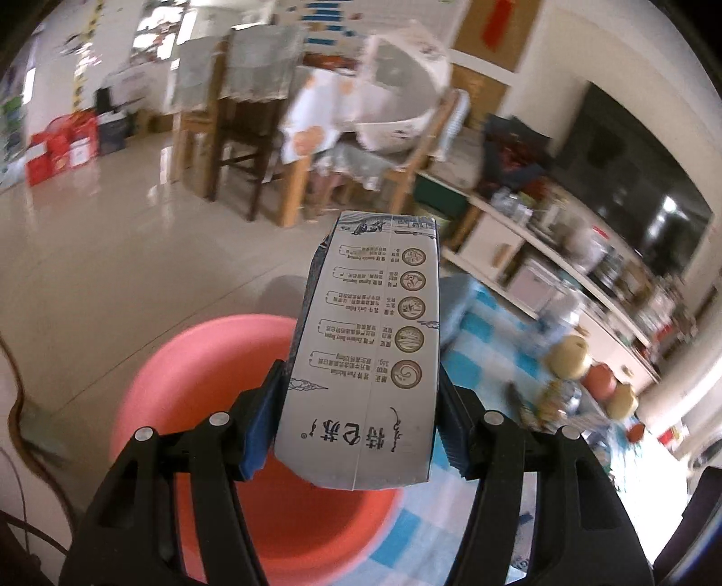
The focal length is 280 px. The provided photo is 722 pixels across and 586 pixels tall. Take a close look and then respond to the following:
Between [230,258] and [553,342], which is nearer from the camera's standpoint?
[553,342]

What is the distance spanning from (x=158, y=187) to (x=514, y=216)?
1.999 metres

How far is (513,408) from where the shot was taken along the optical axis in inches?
11.77

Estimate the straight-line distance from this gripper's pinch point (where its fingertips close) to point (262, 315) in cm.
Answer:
13.0

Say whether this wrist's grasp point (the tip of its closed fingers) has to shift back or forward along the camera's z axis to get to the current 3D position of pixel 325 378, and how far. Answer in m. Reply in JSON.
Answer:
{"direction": "back", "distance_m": 0.036}

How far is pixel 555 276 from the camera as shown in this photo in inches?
45.06

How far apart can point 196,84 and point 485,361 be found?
154.6cm

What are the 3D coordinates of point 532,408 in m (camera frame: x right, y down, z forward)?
(0.252, 0.163, 0.313)

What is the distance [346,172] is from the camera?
4.188 feet

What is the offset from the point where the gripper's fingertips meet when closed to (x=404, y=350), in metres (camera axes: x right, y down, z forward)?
(0.018, -0.014, -0.031)

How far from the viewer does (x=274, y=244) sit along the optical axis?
1.189 metres

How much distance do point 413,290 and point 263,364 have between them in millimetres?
192

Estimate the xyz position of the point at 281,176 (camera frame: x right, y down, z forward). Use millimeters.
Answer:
(-346, -544, 1162)

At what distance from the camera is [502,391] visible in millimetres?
324

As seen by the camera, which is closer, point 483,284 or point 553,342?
point 553,342

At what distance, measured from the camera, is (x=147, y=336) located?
671mm

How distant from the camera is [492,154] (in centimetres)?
111.0

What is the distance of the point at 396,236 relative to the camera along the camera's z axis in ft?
0.432

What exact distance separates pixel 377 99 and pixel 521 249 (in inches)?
39.92

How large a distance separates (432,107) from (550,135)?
2.456ft

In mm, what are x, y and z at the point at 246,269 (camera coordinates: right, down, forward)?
(-430, -99, 1019)

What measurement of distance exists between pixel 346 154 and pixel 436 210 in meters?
0.567

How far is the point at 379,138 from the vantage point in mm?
1068

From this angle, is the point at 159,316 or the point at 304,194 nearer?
the point at 159,316

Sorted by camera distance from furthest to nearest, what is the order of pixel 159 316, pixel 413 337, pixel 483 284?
pixel 483 284 → pixel 159 316 → pixel 413 337

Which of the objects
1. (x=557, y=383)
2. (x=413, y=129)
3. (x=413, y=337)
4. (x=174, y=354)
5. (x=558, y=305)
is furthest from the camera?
(x=413, y=129)

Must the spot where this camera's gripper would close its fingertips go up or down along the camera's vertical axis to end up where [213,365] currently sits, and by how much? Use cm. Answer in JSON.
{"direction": "down", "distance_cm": 2.9}
